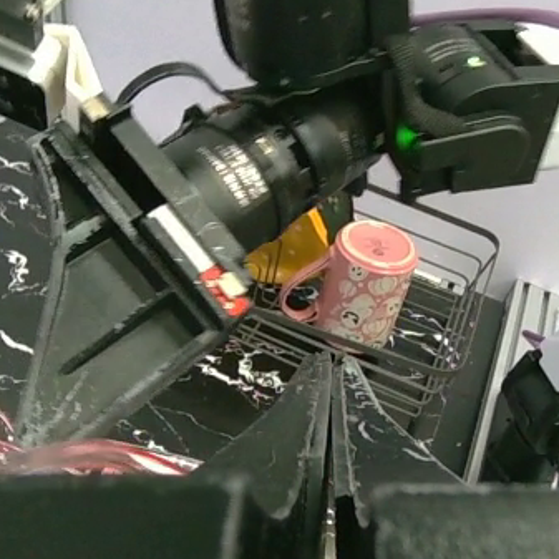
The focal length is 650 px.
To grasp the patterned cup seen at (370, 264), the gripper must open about 10 centimetres.
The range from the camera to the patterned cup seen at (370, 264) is 63 centimetres.
